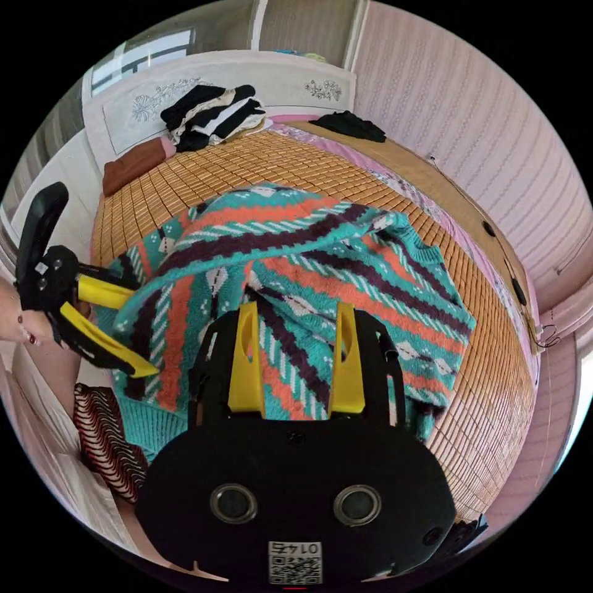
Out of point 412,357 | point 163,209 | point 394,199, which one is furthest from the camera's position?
point 394,199

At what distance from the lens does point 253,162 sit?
1.527 ft

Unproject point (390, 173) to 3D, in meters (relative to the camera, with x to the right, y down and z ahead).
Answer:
(0.427, -0.598, 0.595)

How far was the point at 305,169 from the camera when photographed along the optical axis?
0.47m

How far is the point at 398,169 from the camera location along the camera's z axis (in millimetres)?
644

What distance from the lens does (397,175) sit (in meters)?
0.60

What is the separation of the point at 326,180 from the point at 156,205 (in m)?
0.51

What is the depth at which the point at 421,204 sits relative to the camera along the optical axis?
51.7cm

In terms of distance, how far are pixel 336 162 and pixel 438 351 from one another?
708 millimetres

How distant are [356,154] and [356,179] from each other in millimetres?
327

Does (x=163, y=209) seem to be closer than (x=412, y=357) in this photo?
No

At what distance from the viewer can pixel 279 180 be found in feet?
1.41

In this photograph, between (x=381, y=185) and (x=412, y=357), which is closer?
(x=412, y=357)

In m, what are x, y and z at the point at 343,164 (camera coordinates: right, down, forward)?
(0.177, -0.545, 0.535)

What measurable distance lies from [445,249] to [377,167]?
490 mm

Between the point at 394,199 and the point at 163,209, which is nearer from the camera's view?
the point at 163,209

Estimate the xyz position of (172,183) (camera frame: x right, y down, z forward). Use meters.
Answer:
(-0.409, -0.389, 0.394)

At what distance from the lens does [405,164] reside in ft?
2.38

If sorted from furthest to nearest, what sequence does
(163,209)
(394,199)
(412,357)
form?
(394,199) → (163,209) → (412,357)

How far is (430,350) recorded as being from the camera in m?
0.26

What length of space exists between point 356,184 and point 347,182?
0.106 feet

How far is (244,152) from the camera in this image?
0.51 metres

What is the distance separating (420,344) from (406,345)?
0.112 feet
